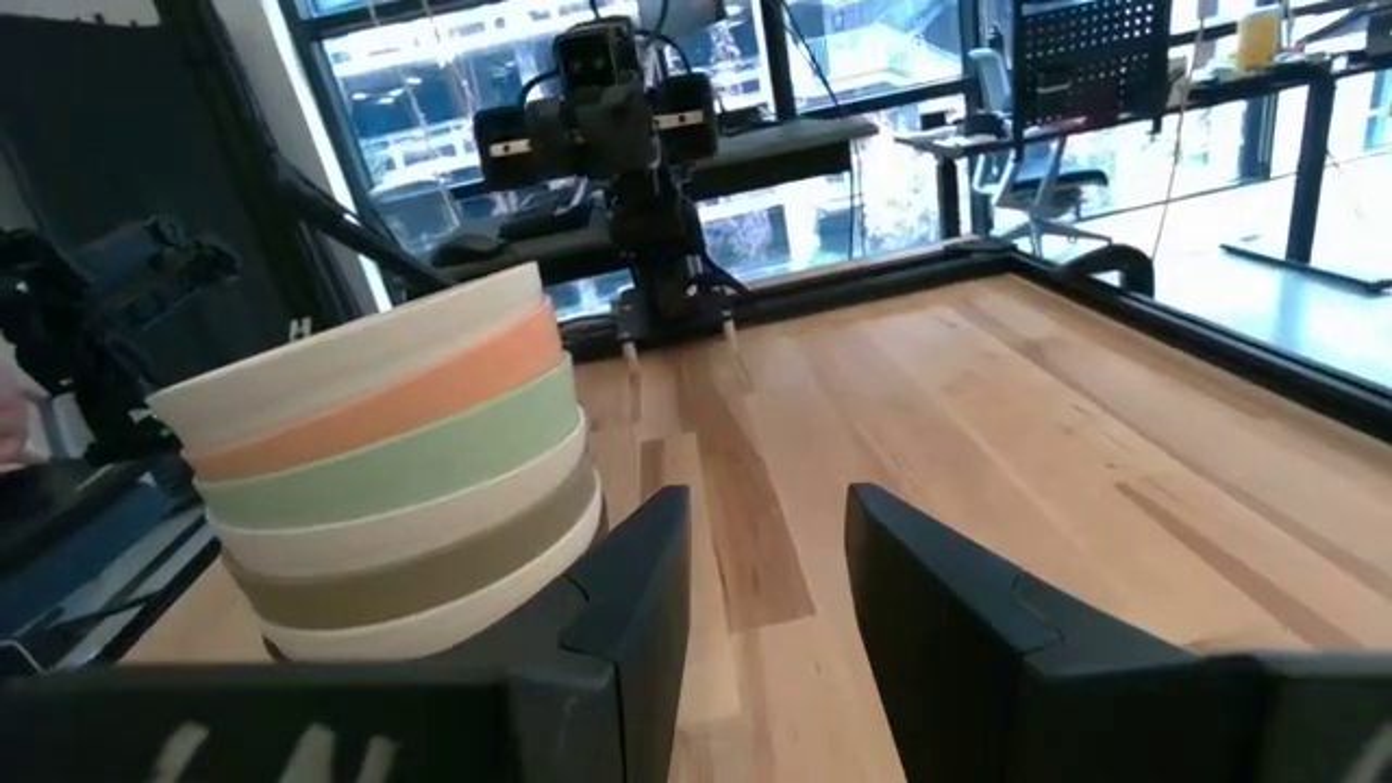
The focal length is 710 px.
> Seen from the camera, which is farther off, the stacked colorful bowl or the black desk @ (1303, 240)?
That would be the black desk.
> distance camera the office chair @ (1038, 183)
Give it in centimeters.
That's 338.4 cm.
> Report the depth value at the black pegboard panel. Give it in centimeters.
It's roughly 214.1 cm from the lens.
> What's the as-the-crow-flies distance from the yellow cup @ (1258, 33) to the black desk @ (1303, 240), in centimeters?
That's roughly 91.7 cm.
